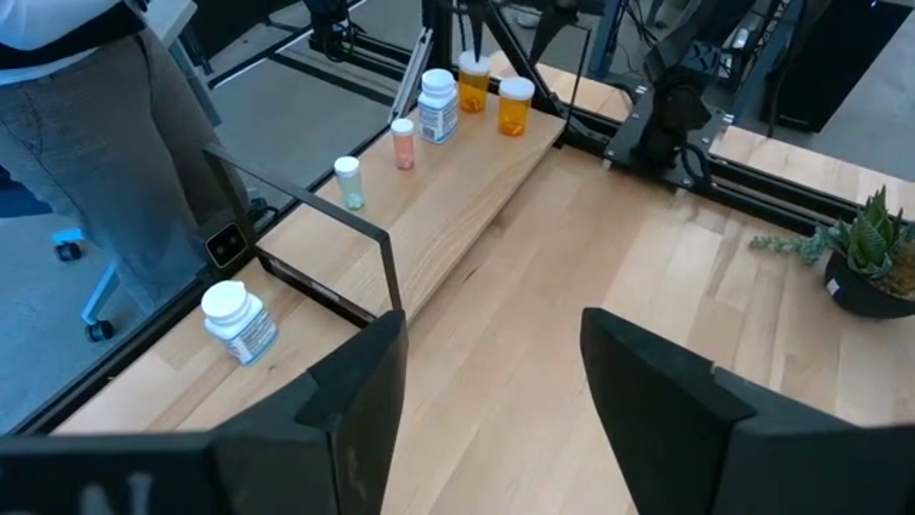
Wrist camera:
**Question:** After mirroring the image left-to-right, would the white cap at pixel x=516, y=87 sit to the right or left of the white bottle at pixel x=239, y=324?
**Answer:** Left.

**Question:** After a 90-degree counterclockwise rotation of the image, is the orange-pink bottle at pixel x=402, y=126 positioned above or below the white bottle at pixel x=239, y=324?
**Answer:** Above.

